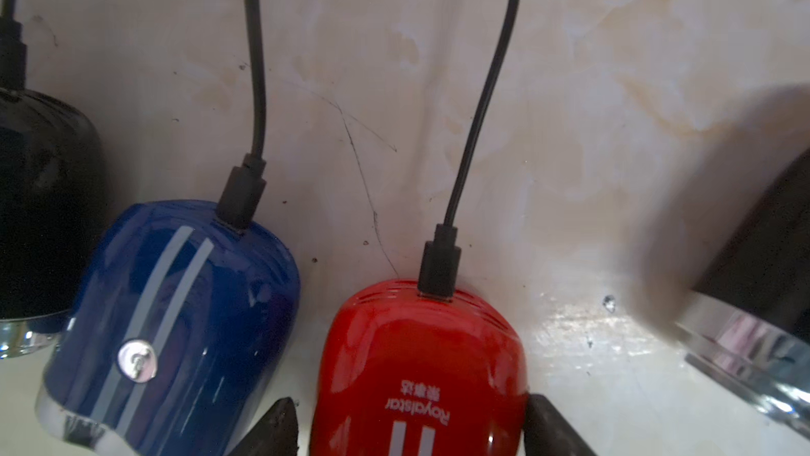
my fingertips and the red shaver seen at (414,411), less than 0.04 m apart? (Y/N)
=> Y.
